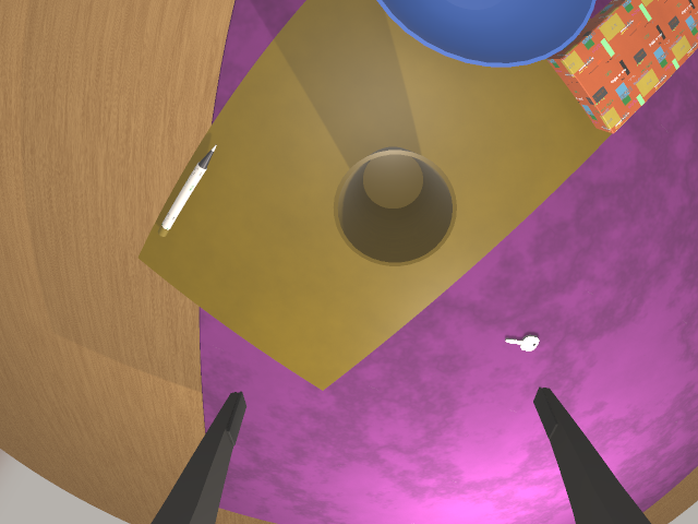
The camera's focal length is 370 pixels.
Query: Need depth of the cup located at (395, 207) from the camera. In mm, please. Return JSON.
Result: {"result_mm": 336}
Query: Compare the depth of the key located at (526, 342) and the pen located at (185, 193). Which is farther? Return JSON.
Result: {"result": "key"}
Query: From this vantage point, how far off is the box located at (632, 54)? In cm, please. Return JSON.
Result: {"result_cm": 21.7}
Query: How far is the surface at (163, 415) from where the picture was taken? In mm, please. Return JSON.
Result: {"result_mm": 1772}
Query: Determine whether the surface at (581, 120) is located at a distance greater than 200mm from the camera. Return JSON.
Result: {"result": true}
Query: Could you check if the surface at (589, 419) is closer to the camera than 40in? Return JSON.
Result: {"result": true}
